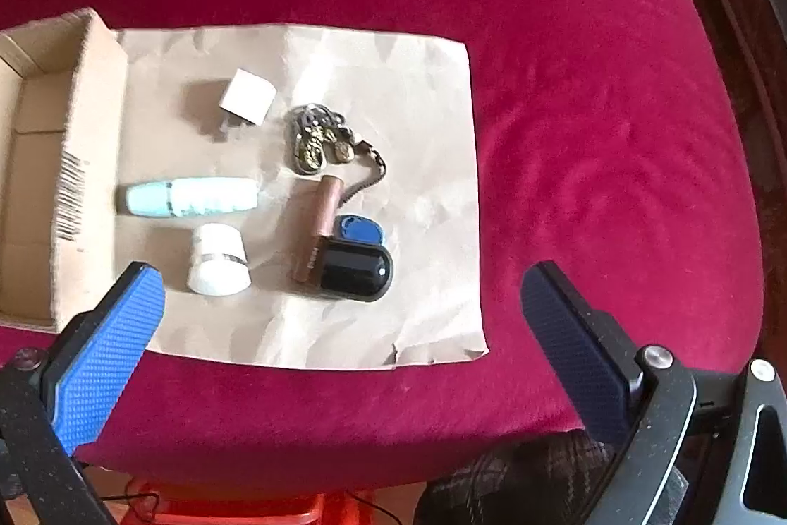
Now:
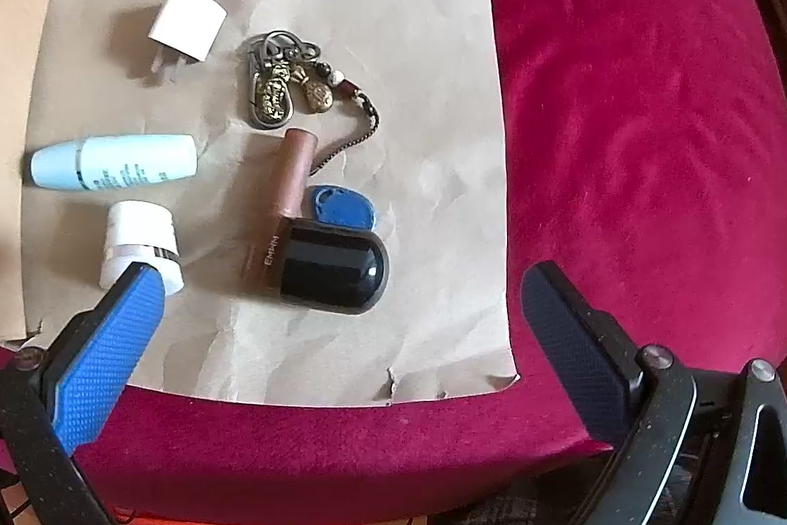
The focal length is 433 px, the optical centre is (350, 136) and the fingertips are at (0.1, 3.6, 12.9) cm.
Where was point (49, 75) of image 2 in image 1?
[133, 128]
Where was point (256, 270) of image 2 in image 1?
[301, 273]
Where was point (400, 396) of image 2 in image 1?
[402, 362]
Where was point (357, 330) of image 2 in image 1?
[371, 315]
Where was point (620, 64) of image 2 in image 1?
[575, 119]
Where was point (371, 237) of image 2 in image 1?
[381, 249]
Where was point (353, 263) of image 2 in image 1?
[369, 267]
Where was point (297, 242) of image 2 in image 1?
[330, 251]
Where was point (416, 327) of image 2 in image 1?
[414, 313]
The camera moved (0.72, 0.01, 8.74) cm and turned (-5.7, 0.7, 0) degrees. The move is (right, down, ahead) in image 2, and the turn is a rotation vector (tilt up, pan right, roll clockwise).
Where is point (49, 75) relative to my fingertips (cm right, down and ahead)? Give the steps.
In image 1: (133, 128)
Lens distortion: too large to triangulate
Depth: about 20.4 cm
Right of the camera: about -17.4 cm
Down from the camera: about -3.5 cm
From the fingertips = (right, down, depth) - fingertips = (-17.4, -3.5, 20.4) - (0.1, 3.6, 12.9) = (-17.5, -7.1, 7.5) cm
Would the fingertips close on that exact spot? no
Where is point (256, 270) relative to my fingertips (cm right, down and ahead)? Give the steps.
In image 1: (301, 273)
Lens distortion: small
Without the rotation = (301, 273) rotated by (5.7, -0.7, 0) degrees = (297, 227)
Shift in y = 227 - 270 = -43 px
Pixels from centre = 227 - 136 = 91 px
Depth = (focal length * move down - pixels from centre * move ahead) / shift = (433 * 0.01 - 91 * 8.74) / (-43) = (4.33 - 795.34) / (-43) = -791.01 / (-43) = 18.4 cm
Right of the camera: about -4.2 cm
Down from the camera: about 6.0 cm
From the fingertips = (right, down, depth) - fingertips = (-4.2, 6.0, 18.4) - (0.1, 3.6, 12.9) = (-4.3, 2.4, 5.5) cm
Would the fingertips close on that exact spot? no
